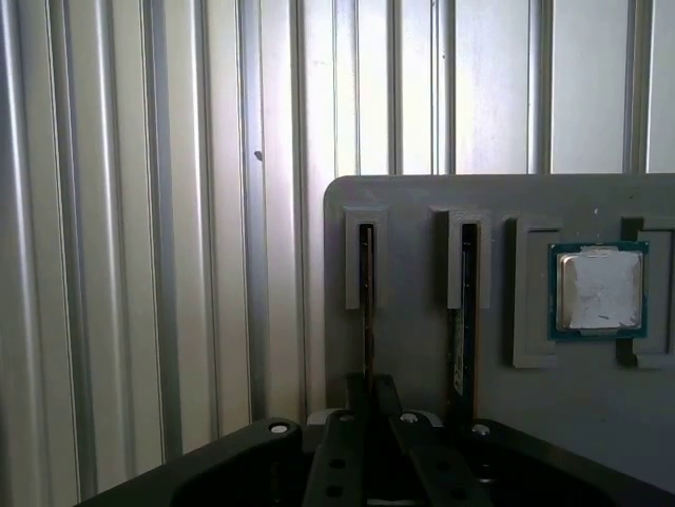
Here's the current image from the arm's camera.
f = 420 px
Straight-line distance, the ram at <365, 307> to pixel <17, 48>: seven inches.
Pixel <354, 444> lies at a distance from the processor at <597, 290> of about four inches.
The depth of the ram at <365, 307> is seven inches.
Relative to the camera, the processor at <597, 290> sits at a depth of six inches.
